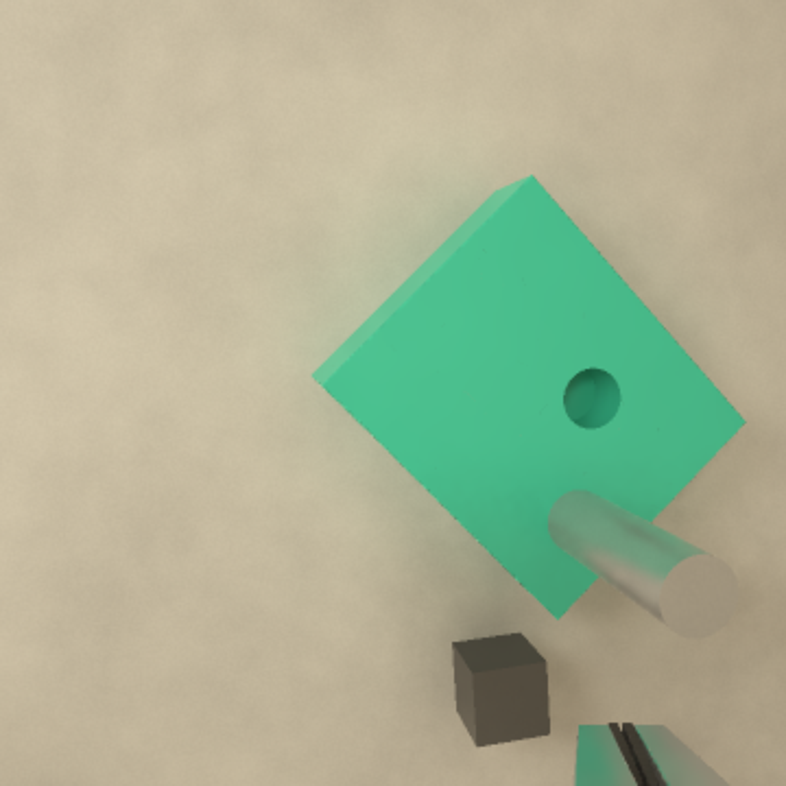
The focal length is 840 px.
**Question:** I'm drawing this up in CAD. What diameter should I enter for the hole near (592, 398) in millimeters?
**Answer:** Approx. 17 mm.

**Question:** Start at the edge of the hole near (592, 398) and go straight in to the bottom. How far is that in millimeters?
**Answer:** Approx. 17 mm.

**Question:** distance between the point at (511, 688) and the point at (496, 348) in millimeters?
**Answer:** Approx. 102 mm.

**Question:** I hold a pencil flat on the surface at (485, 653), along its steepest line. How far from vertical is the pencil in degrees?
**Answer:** Approx. 0 degrees.

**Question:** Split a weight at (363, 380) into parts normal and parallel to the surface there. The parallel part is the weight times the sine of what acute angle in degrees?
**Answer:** Approx. 0 degrees.

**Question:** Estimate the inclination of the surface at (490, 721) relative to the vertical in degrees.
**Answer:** Approx. 90 degrees.

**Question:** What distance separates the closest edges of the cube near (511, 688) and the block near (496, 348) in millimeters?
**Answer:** Approx. 16 mm.

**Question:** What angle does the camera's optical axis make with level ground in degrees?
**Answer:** Approx. 78 degrees.

